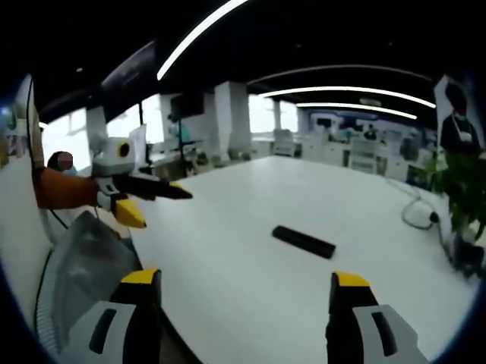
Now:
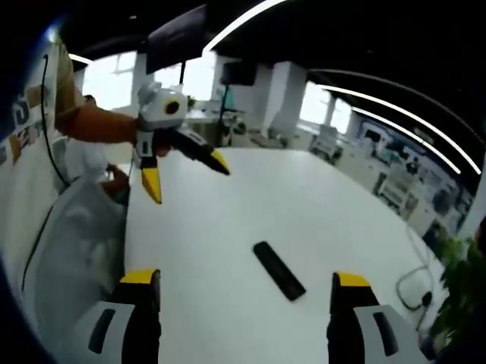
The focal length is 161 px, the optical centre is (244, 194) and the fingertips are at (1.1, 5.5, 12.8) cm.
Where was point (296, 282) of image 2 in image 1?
[324, 244]
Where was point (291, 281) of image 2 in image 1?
[320, 245]
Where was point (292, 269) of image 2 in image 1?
[316, 236]
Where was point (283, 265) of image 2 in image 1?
[306, 236]
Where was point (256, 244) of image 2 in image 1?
[273, 230]
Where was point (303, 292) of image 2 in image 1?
[334, 248]
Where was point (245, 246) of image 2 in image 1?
[262, 234]
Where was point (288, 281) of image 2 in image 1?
[317, 246]
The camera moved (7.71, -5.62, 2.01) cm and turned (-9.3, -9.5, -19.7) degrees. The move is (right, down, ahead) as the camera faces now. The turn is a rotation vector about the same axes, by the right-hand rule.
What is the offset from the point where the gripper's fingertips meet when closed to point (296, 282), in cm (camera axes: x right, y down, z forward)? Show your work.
Same point in image 1: (324, 244)
Lens distortion: noticeable, but triangulation still works here
With the camera's turn undone = (324, 244) rotated by (9.3, 9.5, 19.7) degrees = (336, 249)
Shift in x = 336 - 296 = 40 px
Pixels from centre = 336 - 244 = 92 px
Depth = (focal length · move right - pixels from centre · move ahead) / shift = (161 · 7.71 - 92 · 2.01) / 40 = (1241.31 - 184.92) / 40 = 1056.39 / 40 = 26.4 cm
Right of the camera ≈ 9.9 cm
Down from the camera ≈ 16.8 cm
From the fingertips = (right, down, depth) - fingertips = (9.9, 16.8, 26.4) - (1.1, 5.5, 12.8) = (8.8, 11.3, 13.6) cm
Between the fingers? no
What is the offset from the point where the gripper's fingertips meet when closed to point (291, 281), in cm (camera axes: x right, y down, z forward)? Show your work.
Same point in image 1: (320, 245)
Lens distortion: noticeable, but triangulation still works here
With the camera's turn undone = (320, 245) rotated by (9.3, 9.5, 19.7) degrees = (331, 249)
Shift in x = 331 - 291 = 40 px
Pixels from centre = 331 - 244 = 87 px
Depth = (focal length · move right - pixels from centre · move ahead) / shift = (161 · 7.71 - 87 · 2.01) / 40 = (1241.31 - 174.87) / 40 = 1066.44 / 40 = 26.7 cm
Right of the camera ≈ 9.1 cm
Down from the camera ≈ 16.8 cm
From the fingertips = (right, down, depth) - fingertips = (9.1, 16.8, 26.7) - (1.1, 5.5, 12.8) = (8.0, 11.3, 13.9) cm
Between the fingers? no
